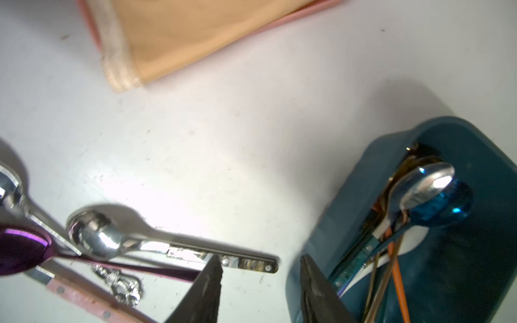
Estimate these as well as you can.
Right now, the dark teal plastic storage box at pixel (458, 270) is 242 millimetres from the gripper tips.
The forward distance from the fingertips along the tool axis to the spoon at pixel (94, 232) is 63 millimetres.
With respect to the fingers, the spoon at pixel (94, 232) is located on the left.
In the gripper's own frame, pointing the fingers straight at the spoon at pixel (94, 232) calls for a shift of 157 millimetres to the left and 48 millimetres down.
